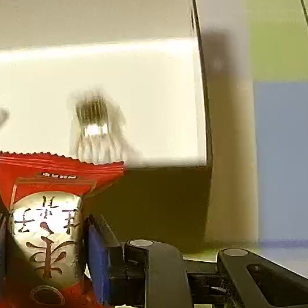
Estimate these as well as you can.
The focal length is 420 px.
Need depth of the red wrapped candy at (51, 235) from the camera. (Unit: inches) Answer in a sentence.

The depth is 4.9 in.

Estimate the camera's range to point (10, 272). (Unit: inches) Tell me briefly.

Around 4.7 in.

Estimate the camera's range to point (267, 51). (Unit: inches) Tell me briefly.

Depth: 17.4 in.

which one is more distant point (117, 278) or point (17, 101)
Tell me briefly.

Farther: point (17, 101)

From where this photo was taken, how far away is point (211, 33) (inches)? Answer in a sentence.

The depth is 18.4 in.

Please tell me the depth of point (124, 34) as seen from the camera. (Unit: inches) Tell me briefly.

Approximately 17.8 in.

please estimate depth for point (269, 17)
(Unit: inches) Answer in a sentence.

Point (269, 17) sits about 18.8 in away.

